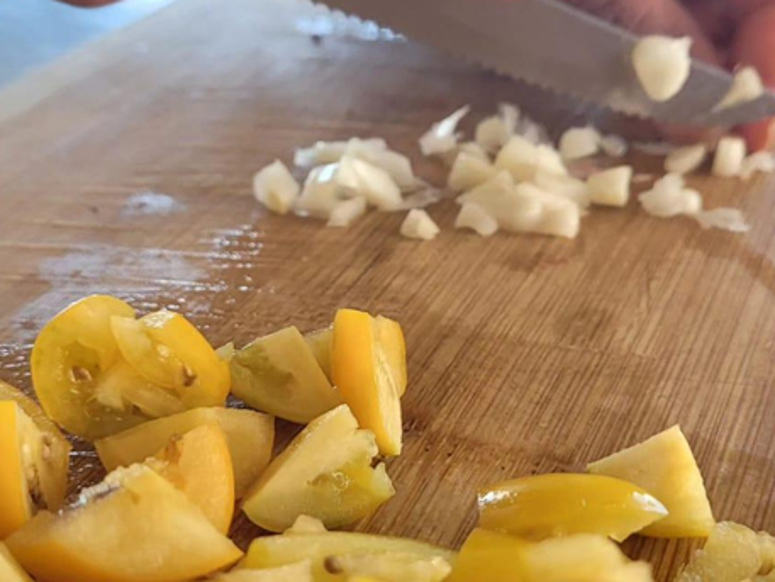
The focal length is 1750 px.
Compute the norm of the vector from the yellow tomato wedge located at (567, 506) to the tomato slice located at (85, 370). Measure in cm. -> 6.9
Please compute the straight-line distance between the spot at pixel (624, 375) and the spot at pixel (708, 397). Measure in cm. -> 1.3
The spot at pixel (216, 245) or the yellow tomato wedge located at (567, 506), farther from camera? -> spot at pixel (216, 245)
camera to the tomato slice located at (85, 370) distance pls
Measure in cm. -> 24.3
